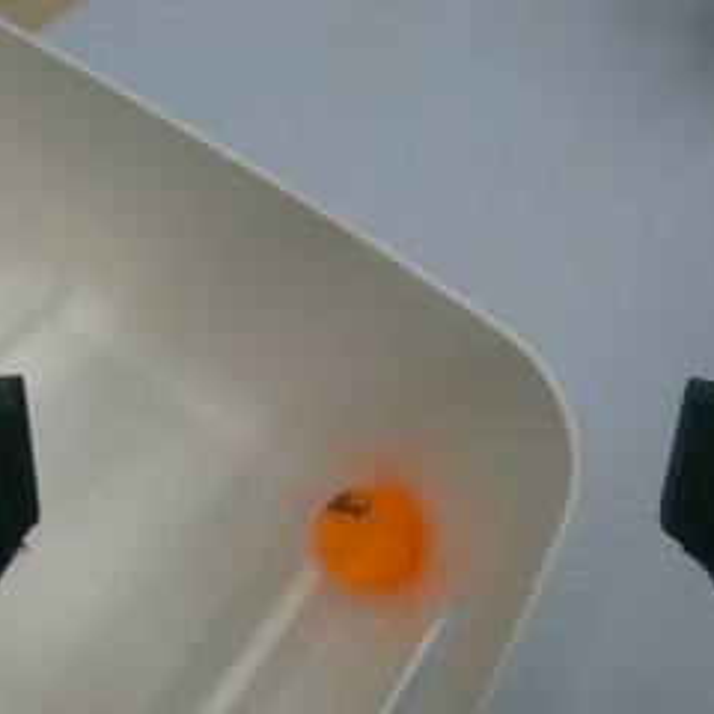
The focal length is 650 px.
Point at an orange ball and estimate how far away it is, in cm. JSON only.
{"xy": [367, 545], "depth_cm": 25.4}
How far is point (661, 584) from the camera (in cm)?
27.2
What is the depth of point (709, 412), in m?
0.079
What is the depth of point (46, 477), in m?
0.277
